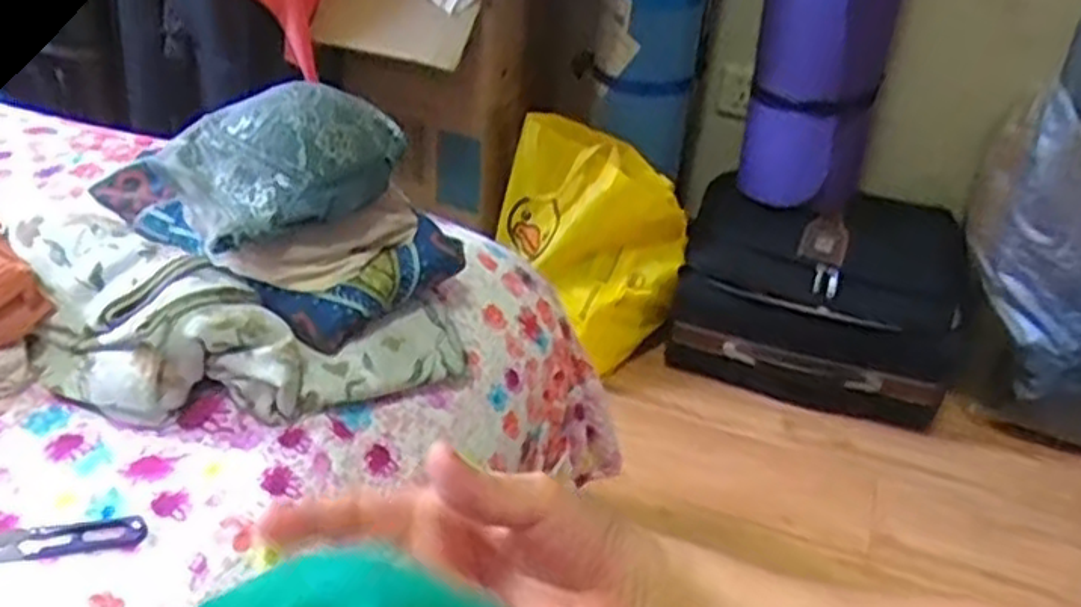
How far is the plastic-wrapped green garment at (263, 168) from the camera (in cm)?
69.7
